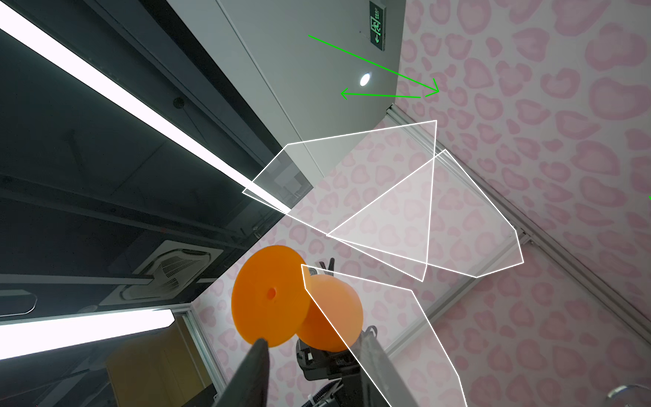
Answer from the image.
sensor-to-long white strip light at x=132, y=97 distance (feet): 4.2
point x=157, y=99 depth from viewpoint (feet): 6.6
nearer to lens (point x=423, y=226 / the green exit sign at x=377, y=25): point x=423, y=226
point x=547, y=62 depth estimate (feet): 1.5
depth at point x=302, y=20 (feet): 5.6
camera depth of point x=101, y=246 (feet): 7.4
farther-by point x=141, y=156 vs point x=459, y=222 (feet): 4.9
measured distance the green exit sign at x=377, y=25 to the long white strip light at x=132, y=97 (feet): 5.6
